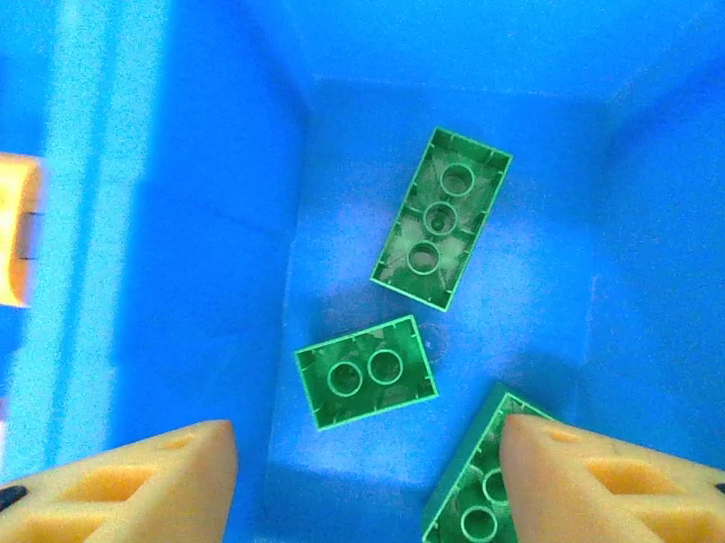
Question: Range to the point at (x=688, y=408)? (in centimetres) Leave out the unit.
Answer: 11.7

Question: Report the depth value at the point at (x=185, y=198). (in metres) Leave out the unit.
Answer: 0.102

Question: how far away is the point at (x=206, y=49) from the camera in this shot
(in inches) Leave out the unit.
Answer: 4.0

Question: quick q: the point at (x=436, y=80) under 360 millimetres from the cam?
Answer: yes

